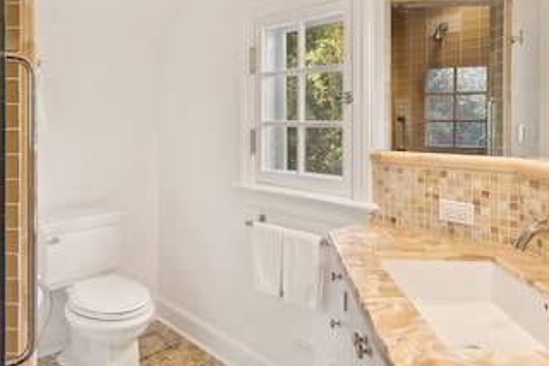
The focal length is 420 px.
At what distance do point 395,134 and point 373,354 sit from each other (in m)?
0.91

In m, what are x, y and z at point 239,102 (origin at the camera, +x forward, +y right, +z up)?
(2.28, -0.20, 0.45)

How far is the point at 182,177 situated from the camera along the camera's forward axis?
2.74 meters

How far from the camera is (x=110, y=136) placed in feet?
8.70

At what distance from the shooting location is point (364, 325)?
1.12 meters

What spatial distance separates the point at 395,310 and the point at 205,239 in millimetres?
1777

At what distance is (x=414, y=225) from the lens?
1.69 metres

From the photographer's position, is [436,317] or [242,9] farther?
[242,9]

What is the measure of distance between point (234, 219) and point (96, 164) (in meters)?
0.96

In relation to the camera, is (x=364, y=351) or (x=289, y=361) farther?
(x=289, y=361)

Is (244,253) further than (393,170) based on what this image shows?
Yes

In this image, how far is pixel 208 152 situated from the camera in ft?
8.31

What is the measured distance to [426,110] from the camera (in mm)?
1633

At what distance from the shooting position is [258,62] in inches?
85.7

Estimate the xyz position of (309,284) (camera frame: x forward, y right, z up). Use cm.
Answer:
(199, 14, -43)

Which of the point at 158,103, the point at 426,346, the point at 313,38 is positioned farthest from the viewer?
the point at 158,103

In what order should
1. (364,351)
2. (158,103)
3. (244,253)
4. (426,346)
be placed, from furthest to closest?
(158,103), (244,253), (364,351), (426,346)

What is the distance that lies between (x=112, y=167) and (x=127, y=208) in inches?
11.7

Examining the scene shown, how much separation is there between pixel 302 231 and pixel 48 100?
63.7 inches

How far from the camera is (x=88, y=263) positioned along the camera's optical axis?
2.39 metres

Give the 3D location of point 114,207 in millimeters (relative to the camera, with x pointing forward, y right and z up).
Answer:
(2697, -1039, -138)

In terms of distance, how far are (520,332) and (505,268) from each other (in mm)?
168

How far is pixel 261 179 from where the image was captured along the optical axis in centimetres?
227
